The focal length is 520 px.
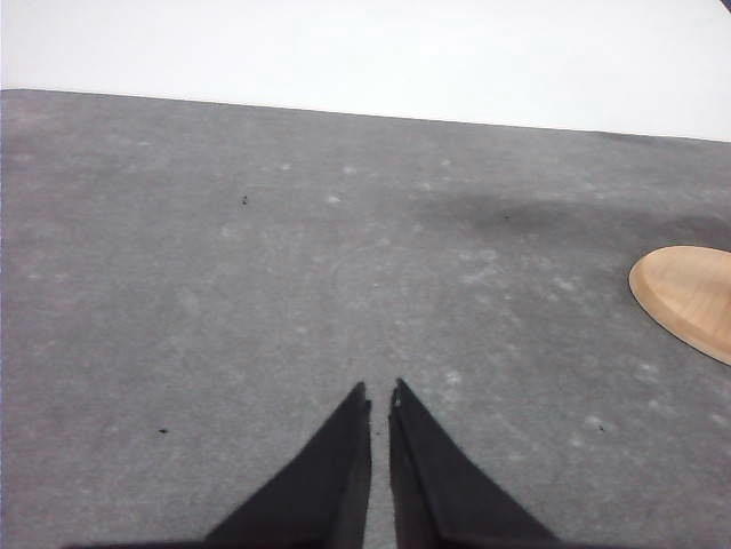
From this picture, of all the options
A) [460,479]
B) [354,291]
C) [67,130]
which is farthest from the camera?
[67,130]

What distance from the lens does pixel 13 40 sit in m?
0.63

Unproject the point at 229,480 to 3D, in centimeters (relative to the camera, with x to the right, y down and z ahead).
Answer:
(-6.6, 9.0, 22.7)

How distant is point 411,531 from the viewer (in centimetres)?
8.6

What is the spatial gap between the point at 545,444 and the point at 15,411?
25.7 centimetres

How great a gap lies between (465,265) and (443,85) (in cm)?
38.9

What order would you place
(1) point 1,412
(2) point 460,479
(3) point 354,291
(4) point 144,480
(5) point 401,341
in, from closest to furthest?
(2) point 460,479, (4) point 144,480, (1) point 1,412, (5) point 401,341, (3) point 354,291

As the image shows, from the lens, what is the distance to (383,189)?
50.8 cm

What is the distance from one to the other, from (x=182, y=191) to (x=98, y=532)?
0.32 meters

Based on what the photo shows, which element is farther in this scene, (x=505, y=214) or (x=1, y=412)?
(x=505, y=214)

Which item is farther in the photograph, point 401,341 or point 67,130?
point 67,130

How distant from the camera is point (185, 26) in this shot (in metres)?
0.64

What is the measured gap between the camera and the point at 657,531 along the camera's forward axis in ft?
0.75

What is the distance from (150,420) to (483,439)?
0.16 meters

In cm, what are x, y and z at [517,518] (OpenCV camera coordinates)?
(1.9, 3.5, 7.4)

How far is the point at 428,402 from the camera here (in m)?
0.28

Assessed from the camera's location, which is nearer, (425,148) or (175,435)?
(175,435)

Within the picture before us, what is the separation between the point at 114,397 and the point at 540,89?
25.79 inches

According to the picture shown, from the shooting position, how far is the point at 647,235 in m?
0.48

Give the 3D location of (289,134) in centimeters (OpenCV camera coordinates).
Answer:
(-10.6, -16.3, 60.9)

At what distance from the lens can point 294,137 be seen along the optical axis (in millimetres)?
603

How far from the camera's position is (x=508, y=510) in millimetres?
75

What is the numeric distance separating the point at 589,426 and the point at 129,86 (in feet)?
2.18
